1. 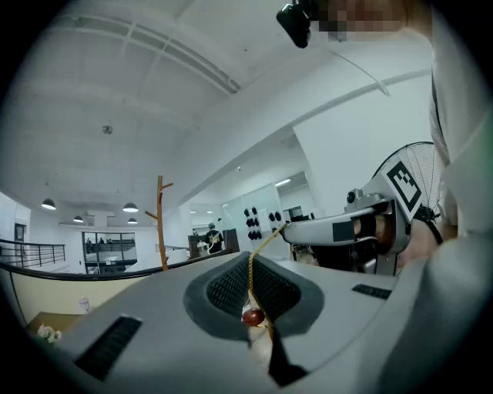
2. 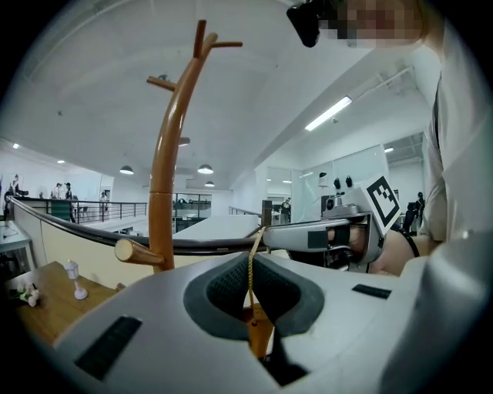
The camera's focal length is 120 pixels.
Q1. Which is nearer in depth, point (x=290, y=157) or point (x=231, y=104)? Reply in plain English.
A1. Point (x=231, y=104) is in front.

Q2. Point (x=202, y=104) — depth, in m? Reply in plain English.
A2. Somewhere near 2.40 metres.

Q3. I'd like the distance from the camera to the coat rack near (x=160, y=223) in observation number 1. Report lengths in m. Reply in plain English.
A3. That's 0.64 metres.

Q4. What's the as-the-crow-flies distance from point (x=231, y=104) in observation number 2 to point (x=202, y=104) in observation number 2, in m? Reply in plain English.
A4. 0.73 metres

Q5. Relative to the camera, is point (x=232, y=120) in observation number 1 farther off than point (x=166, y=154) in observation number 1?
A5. No.

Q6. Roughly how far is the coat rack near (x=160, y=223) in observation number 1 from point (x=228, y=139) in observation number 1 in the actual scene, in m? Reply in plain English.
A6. approx 1.42 metres

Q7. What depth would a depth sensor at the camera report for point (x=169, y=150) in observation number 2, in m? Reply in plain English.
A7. Close to 0.14 metres.

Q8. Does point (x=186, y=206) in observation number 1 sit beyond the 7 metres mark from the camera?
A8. No.

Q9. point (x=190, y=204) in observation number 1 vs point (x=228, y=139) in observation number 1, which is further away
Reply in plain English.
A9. Point (x=190, y=204) in observation number 1 is deeper.

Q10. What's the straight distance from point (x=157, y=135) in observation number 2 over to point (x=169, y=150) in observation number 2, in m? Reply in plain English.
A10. Somewhere around 4.84 metres.

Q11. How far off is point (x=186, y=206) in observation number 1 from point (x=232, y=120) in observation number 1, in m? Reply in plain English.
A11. Close to 3.14 metres.

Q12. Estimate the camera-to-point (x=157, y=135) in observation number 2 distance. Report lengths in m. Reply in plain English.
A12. Estimated at 3.23 metres.

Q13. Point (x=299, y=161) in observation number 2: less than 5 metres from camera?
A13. Yes.

